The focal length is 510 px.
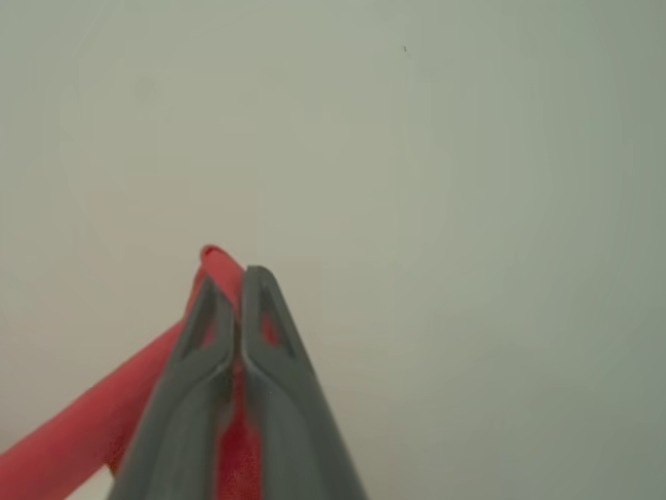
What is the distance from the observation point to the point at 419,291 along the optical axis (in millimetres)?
231

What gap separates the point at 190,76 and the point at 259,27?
0.04 meters

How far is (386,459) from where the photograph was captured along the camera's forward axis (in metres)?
0.24

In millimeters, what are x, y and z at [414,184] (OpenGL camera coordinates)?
(34, 28, -224)

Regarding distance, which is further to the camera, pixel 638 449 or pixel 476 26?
pixel 638 449

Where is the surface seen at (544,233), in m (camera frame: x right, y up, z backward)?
(0.089, 0.007, -0.228)

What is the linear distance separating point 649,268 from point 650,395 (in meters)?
0.06

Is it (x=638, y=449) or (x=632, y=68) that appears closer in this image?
(x=632, y=68)

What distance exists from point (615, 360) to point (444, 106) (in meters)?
0.14

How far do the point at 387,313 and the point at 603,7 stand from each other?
0.15 metres

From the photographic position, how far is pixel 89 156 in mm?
219

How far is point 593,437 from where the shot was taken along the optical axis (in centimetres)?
24.2

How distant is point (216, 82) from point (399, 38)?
0.260ft

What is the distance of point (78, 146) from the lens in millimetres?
218

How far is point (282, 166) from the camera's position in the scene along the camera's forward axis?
222mm

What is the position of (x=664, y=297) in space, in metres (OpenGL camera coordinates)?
(0.141, -0.021, -0.233)

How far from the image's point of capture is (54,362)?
23.3cm

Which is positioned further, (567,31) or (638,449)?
(638,449)

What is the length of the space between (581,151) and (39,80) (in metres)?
0.24

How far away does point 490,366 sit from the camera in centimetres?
23.6

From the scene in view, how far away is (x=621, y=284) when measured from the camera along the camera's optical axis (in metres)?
0.23
